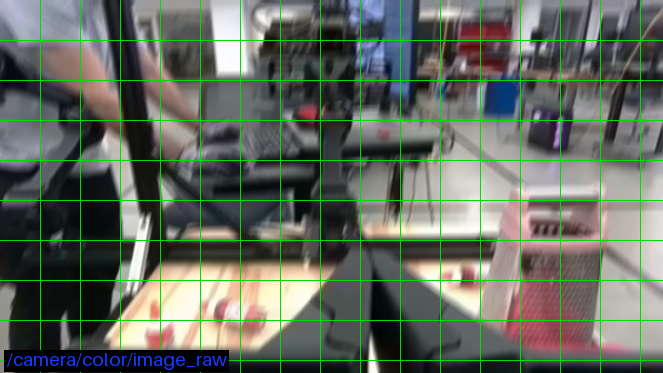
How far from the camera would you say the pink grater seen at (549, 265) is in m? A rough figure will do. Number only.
0.5
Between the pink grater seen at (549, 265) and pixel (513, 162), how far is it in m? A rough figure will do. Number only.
4.0
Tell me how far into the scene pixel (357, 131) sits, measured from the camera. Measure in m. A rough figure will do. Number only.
1.3
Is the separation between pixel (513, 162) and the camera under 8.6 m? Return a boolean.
true
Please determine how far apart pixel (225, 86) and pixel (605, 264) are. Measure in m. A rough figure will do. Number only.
2.4
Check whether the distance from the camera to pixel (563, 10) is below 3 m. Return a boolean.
false
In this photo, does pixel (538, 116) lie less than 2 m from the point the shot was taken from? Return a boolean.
false
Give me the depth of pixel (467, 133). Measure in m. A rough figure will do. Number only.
5.3
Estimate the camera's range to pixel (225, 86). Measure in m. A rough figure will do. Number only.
2.0
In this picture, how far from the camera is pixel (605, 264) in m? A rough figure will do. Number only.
2.4
